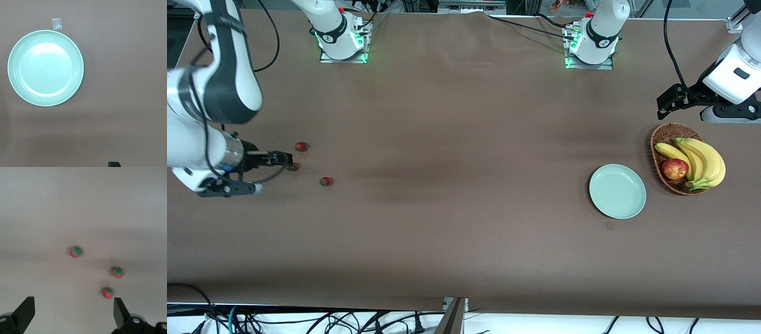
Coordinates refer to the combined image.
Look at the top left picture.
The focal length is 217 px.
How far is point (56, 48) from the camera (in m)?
0.568
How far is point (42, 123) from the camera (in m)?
0.595
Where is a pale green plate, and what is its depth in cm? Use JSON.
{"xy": [45, 68], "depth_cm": 57.4}
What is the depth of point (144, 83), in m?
0.569
